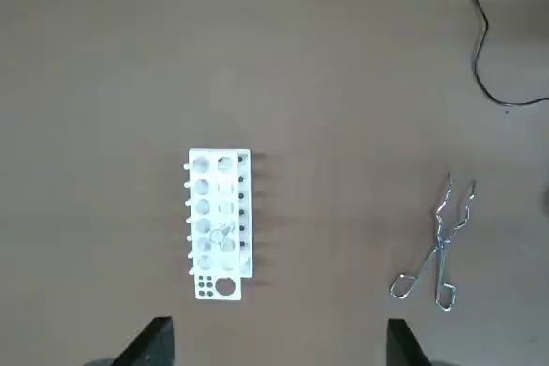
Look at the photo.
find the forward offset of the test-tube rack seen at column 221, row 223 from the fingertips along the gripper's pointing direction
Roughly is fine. Looks like 37 centimetres.
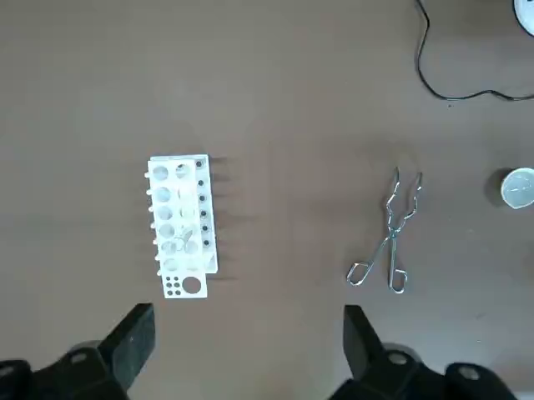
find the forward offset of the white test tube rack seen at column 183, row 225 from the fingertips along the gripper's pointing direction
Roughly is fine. Looks like 34 centimetres.
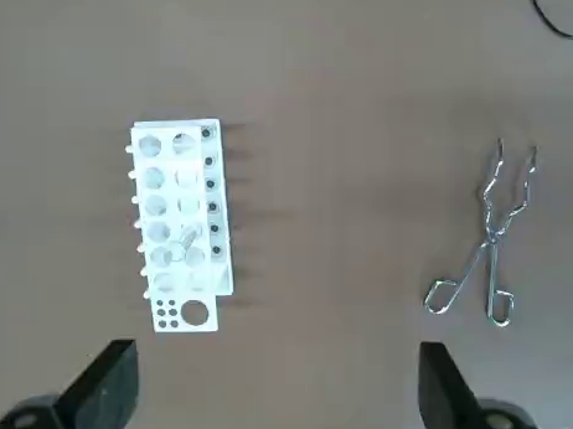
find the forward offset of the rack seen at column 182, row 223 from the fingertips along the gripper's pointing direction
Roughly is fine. Looks like 34 centimetres.
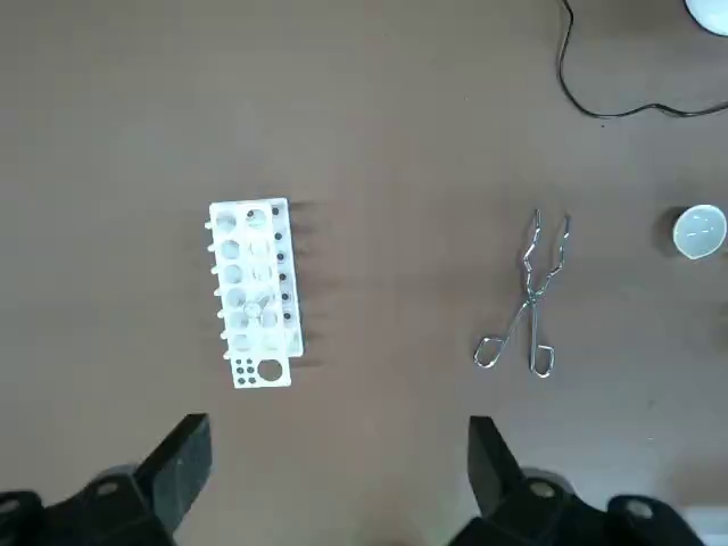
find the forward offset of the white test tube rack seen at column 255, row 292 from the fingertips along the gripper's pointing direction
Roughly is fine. Looks like 36 centimetres.
